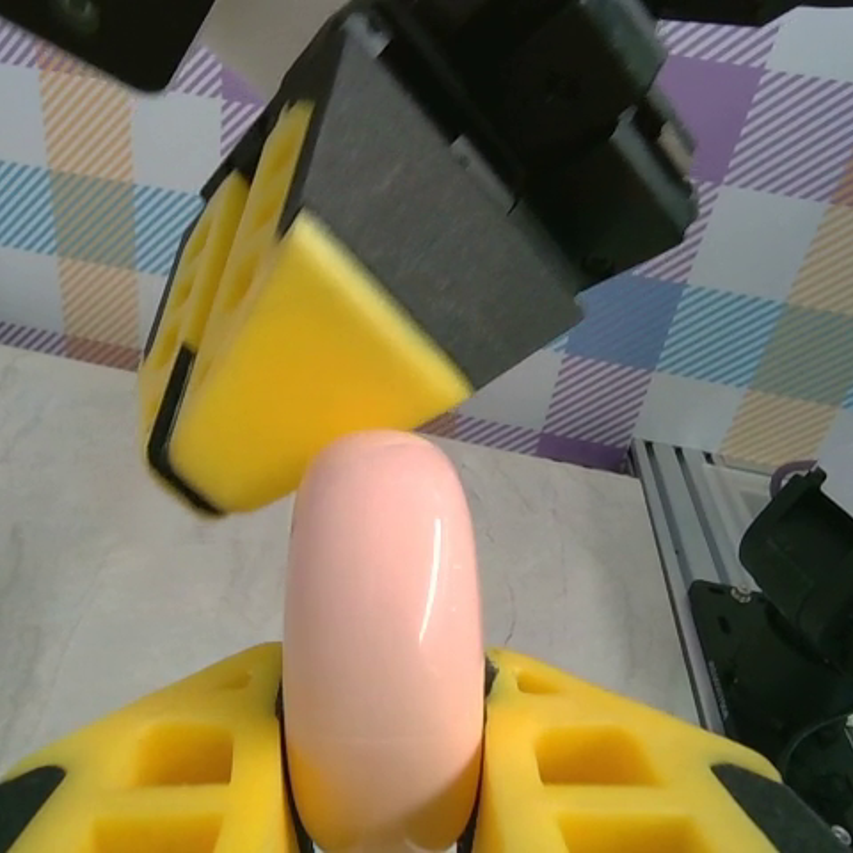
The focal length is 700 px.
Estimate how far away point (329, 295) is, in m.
0.087
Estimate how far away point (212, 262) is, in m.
0.121
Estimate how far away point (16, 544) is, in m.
0.464
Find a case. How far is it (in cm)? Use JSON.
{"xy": [384, 589], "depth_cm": 6.2}
